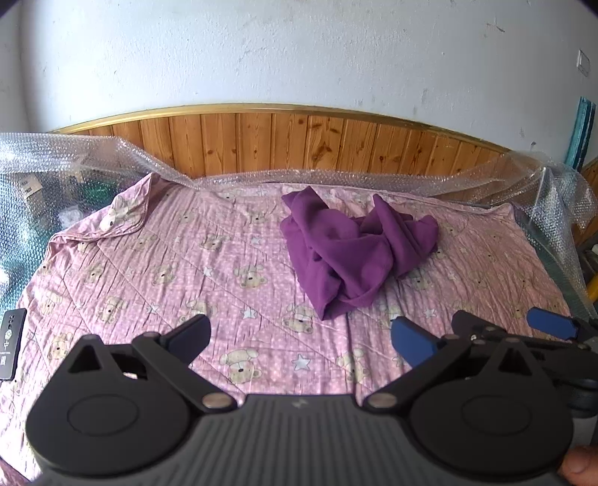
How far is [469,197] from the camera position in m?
0.760

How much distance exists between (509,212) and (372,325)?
694 millimetres

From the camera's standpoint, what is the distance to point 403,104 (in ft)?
1.992

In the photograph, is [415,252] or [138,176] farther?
[138,176]

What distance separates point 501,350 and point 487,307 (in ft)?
1.751

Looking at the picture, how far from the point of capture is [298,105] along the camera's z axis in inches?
24.04

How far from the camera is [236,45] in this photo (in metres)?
0.496

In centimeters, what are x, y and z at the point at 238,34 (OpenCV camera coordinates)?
(-14.4, -50.6, 47.6)

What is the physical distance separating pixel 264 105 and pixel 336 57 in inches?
8.43

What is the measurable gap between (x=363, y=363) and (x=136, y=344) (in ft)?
1.249

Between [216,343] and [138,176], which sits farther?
[138,176]

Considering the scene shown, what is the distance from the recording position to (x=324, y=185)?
2.419 feet

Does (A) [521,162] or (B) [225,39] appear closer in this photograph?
(B) [225,39]

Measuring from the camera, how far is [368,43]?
50.1cm

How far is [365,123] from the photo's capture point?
64.1cm

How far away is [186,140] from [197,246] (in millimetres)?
307

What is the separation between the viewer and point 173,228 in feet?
1.934

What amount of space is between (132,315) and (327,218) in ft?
1.397

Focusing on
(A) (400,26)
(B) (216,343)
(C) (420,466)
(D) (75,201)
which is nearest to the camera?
(C) (420,466)

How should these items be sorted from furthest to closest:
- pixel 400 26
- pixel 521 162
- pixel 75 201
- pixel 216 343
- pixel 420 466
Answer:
pixel 521 162
pixel 75 201
pixel 400 26
pixel 216 343
pixel 420 466

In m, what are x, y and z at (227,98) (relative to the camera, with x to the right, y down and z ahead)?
(-0.179, -0.382, 0.586)

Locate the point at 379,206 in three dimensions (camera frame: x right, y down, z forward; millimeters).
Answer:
(175, -106, 598)

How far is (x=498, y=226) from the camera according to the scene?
0.711 meters
